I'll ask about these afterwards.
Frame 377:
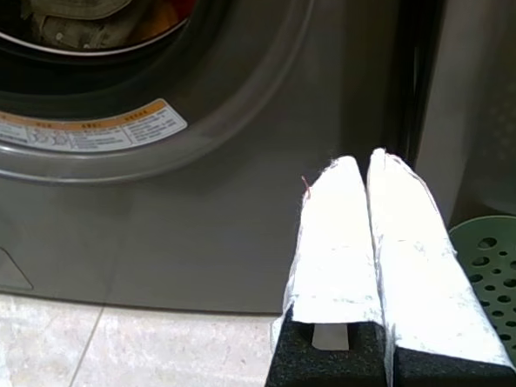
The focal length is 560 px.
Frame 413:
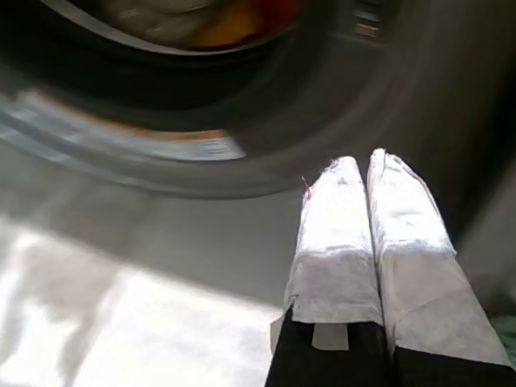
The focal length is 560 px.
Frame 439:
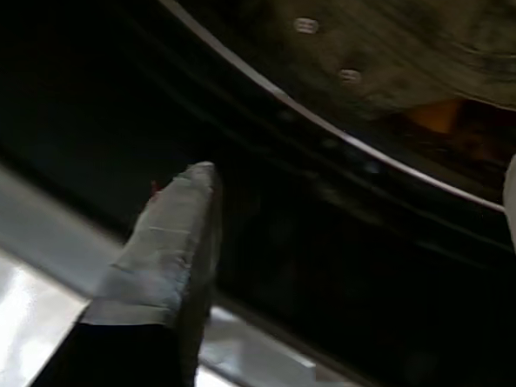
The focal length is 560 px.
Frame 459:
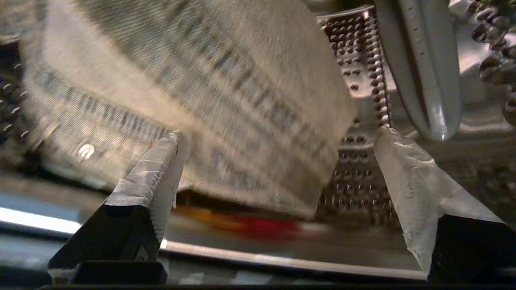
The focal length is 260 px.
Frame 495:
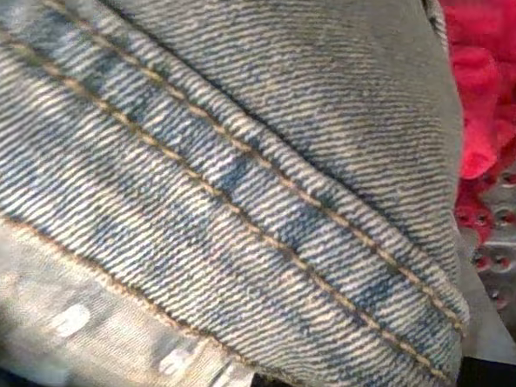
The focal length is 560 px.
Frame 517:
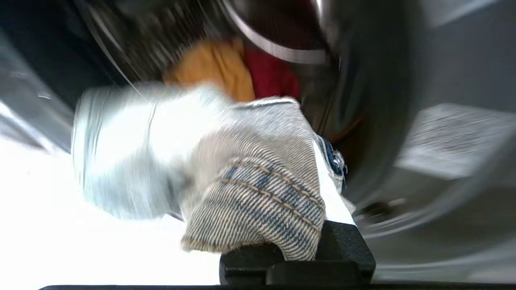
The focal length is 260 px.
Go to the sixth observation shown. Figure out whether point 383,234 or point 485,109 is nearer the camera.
Point 485,109
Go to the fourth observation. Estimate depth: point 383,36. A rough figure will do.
297 mm
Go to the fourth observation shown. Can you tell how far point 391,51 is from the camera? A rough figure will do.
284 mm
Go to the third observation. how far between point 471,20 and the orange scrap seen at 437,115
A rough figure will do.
67 mm
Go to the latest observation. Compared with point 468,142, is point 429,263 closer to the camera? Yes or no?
No
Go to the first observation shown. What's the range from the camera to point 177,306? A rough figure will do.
800 mm
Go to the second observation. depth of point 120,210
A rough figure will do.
685 mm
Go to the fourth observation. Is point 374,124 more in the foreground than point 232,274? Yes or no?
No
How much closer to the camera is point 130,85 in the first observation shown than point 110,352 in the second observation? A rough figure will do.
265 mm
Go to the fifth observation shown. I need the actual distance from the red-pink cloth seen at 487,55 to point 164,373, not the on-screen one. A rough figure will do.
185 mm
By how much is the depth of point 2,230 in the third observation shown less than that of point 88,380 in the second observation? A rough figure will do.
509 mm
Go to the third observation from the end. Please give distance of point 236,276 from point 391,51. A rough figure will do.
277 mm
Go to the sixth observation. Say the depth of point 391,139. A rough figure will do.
178 mm
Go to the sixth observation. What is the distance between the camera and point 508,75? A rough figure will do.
116 mm
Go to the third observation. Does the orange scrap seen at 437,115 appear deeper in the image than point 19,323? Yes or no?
No
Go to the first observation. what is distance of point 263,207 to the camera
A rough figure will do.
612 mm
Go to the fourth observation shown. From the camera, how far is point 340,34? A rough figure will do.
340 mm
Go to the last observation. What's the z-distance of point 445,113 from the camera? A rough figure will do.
143 mm
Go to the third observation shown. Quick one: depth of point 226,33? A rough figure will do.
260 mm
